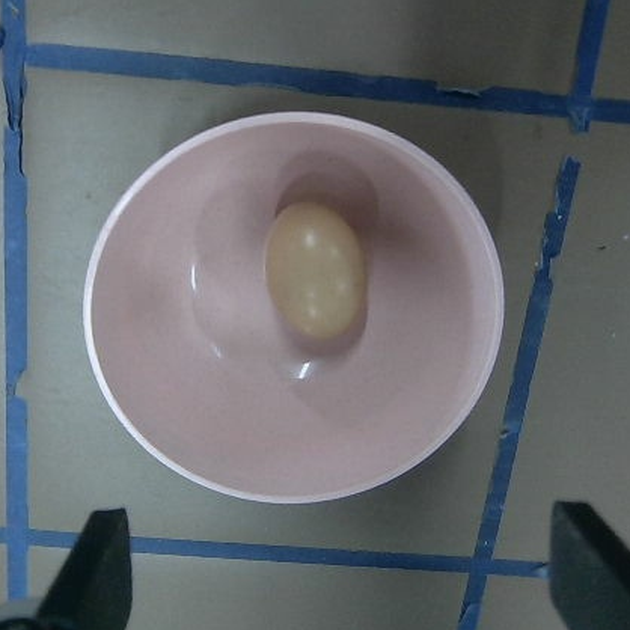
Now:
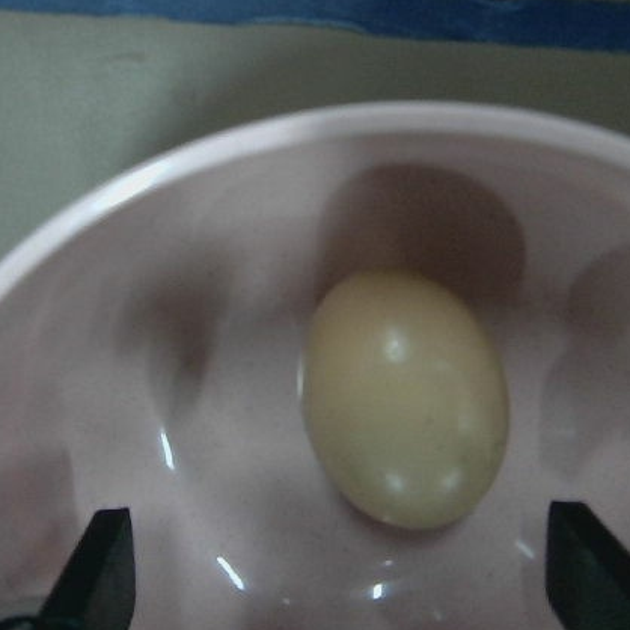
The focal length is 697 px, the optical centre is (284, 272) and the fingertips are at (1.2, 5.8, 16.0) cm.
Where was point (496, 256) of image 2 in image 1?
[367, 204]
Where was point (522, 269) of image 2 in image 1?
[381, 211]
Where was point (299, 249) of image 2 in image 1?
[266, 196]
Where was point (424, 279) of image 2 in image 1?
[327, 207]
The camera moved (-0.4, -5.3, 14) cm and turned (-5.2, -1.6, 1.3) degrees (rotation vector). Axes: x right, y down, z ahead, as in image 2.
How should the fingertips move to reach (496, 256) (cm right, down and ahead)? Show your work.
In image 1: (367, 204)
Lens distortion: small
With the camera's turn undone = (367, 204) rotated by (5.2, 1.6, -1.3) degrees = (386, 137)
Shift in y = 137 - 256 = -119 px
Pixels from centre = 137 - 272 = -135 px
Depth = (focal length · move down - pixels from centre · move ahead) / shift = (697 · (-5.3) - (-135) · 14) / (-119) = (-3694.1 - (-1890)) / (-119) = -1804.1 / (-119) = 15.2 cm
Right of the camera = (x - centre x) · depth / focal length = (496 - 284) · 15.2 / 697 = 4.6 cm
Down from the camera = (y - centre y) · depth / focal length = (256 - 272) · 15.2 / 697 = -0.3 cm
Offset = (right, down, depth) - fingertips = (4.6, -0.3, 15.2) - (1.2, 5.8, 16.0) = (3.4, -6.1, -0.8) cm
Would closing now pinch that exact spot? no
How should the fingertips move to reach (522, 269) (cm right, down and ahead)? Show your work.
In image 1: (381, 211)
Lens distortion: small
With the camera's turn undone = (381, 211) rotated by (5.2, 1.6, -1.3) degrees = (400, 144)
Shift in y = 144 - 269 = -125 px
Pixels from centre = 144 - 272 = -128 px
Depth = (focal length · move down - pixels from centre · move ahead) / shift = (697 · (-5.3) - (-128) · 14) / (-125) = (-3694.1 - (-1792)) / (-125) = -1902.1 / (-125) = 15.2 cm
Right of the camera = (x - centre x) · depth / focal length = (522 - 284) · 15.2 / 697 = 5.2 cm
Down from the camera = (y - centre y) · depth / focal length = (269 - 272) · 15.2 / 697 = -0.1 cm
Offset = (right, down, depth) - fingertips = (5.2, -0.1, 15.2) - (1.2, 5.8, 16.0) = (4.0, -5.9, -0.8) cm
Would closing now pinch that exact spot? no
